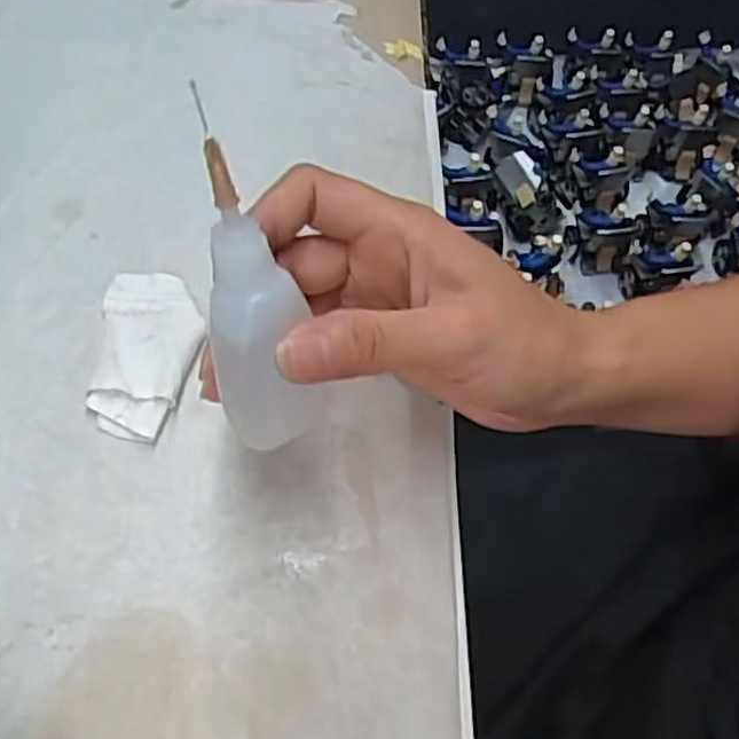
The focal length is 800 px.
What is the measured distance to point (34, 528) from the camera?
264 millimetres

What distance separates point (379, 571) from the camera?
0.849ft

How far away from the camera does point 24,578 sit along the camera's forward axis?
0.26m

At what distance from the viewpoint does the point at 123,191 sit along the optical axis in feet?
1.12

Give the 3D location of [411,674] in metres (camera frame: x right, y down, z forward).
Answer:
(0.013, 0.094, 0.244)

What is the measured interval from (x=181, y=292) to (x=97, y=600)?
115 mm

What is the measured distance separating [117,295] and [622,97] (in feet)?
1.71

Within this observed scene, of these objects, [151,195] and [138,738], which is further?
[151,195]

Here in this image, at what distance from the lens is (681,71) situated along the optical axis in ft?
2.25

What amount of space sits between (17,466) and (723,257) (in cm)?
55.1

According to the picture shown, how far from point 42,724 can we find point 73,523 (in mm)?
62

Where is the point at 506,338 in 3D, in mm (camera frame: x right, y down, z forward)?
(40, -9, 231)

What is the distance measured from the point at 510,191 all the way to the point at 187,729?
1.638ft

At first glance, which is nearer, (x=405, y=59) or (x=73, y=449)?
(x=73, y=449)

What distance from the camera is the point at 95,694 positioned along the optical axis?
0.779ft

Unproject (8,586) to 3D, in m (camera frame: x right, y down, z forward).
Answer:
(-0.113, 0.068, 0.253)

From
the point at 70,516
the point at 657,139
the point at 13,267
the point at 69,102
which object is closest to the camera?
the point at 70,516

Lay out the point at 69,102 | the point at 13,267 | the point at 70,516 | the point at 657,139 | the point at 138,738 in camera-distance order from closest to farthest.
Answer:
1. the point at 138,738
2. the point at 70,516
3. the point at 13,267
4. the point at 69,102
5. the point at 657,139

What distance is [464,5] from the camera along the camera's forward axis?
26.50 inches

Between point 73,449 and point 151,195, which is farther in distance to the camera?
point 151,195

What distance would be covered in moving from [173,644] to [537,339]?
0.14 m

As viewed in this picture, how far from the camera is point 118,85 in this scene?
1.242ft

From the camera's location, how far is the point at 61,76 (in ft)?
1.24
